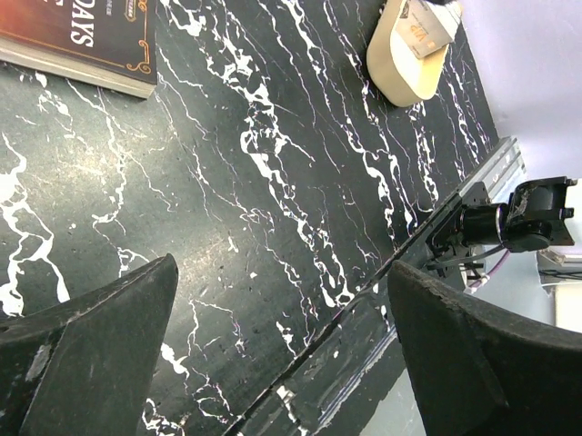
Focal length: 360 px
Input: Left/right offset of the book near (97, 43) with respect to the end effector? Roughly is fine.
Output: Left 13 centimetres.
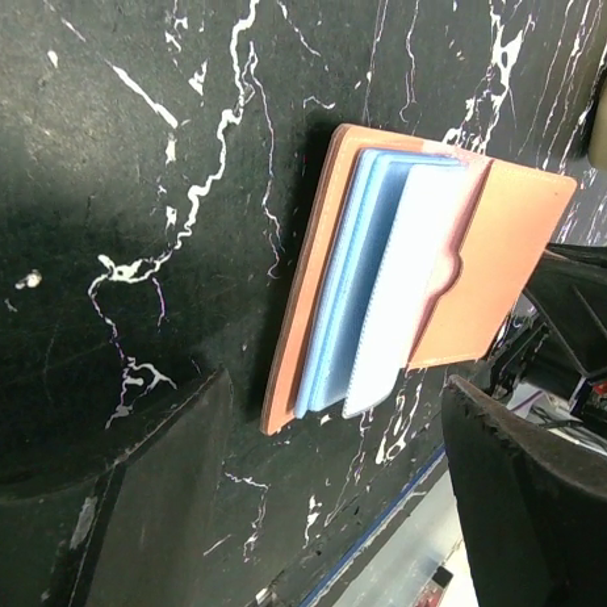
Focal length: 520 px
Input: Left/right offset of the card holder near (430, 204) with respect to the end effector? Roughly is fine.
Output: Right 3 centimetres.
